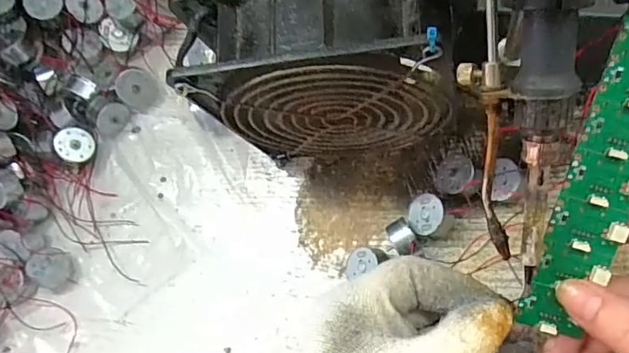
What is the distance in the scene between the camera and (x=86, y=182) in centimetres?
36.4

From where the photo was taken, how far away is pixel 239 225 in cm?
32.6

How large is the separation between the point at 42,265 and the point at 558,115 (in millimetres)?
323

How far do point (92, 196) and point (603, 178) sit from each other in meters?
0.32

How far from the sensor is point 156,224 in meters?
0.34

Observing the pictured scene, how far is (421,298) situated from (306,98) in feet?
0.35

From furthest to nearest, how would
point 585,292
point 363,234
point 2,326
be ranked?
point 2,326
point 363,234
point 585,292

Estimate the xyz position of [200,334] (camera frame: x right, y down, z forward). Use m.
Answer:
(-0.070, 0.100, 0.315)

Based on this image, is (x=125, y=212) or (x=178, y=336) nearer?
(x=178, y=336)

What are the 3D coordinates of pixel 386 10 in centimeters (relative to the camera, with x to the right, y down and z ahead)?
(3.2, -6.9, 21.6)

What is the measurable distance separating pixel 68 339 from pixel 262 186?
0.529ft

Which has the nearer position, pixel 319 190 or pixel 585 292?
pixel 585 292

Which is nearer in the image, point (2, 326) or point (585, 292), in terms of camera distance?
point (585, 292)

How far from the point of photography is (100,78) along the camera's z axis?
366 mm

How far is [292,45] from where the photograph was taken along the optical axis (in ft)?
0.68

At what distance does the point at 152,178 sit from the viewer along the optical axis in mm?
354

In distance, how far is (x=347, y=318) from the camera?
0.21 meters

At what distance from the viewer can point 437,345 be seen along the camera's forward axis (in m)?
0.19

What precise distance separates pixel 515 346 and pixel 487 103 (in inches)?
4.43

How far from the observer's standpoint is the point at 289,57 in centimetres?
20.8

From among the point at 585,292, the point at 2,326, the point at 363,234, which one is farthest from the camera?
the point at 2,326

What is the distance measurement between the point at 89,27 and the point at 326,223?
21.5cm

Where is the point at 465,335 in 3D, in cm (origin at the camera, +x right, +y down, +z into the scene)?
(5.9, 6.2, 18.3)
